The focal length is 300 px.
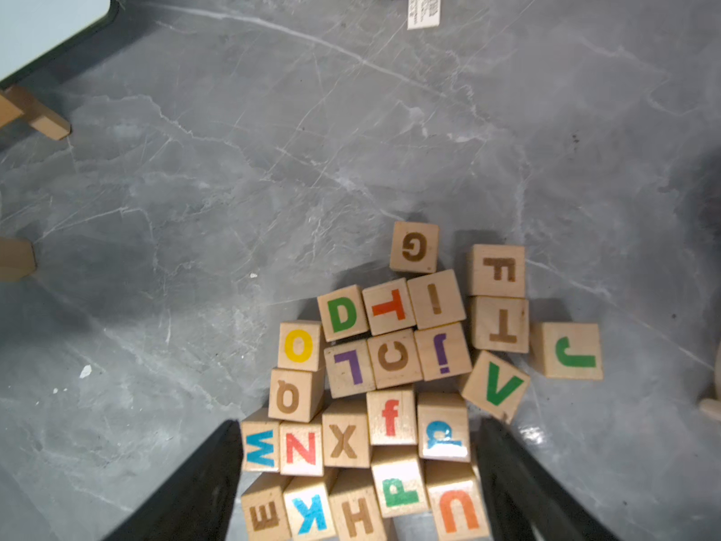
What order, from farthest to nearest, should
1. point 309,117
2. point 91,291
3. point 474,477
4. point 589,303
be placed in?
point 91,291 → point 309,117 → point 589,303 → point 474,477

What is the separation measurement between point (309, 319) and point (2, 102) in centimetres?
30.2

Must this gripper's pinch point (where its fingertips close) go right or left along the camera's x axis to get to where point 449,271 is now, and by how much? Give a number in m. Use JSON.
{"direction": "right", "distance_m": 0.059}

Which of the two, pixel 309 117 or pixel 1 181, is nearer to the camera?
pixel 309 117

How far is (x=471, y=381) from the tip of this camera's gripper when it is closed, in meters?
0.11

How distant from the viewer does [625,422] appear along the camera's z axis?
0.638 feet

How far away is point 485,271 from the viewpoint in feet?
0.61

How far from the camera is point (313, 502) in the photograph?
0.19 m

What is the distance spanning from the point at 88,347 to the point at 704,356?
1.508 feet

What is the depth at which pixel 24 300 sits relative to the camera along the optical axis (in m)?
0.28

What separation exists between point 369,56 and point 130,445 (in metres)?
0.36

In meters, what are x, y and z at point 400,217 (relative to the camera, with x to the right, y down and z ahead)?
(0.030, -0.037, 0.229)

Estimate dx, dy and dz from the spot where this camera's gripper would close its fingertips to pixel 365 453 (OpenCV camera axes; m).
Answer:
(0.007, 0.055, 0.092)

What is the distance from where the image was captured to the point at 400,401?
7.37 inches

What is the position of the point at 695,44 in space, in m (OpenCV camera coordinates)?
(0.223, -0.140, 0.209)

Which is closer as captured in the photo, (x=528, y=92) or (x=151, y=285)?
(x=528, y=92)

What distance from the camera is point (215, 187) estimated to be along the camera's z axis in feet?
0.84

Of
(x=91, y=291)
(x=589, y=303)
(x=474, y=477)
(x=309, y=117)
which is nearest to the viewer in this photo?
(x=474, y=477)

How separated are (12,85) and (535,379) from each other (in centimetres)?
46.3

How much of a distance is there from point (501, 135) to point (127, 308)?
336 mm

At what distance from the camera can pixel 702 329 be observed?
0.634 ft

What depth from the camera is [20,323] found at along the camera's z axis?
11.02 inches

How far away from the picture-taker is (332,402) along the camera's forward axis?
21.6 cm

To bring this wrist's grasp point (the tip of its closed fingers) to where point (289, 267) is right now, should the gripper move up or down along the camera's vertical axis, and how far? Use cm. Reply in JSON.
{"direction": "up", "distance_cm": 5.2}

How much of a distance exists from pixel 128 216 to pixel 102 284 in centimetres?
6.3

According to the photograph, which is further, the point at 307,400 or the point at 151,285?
the point at 151,285

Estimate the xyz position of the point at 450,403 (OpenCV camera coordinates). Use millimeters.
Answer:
(56, 76, 192)
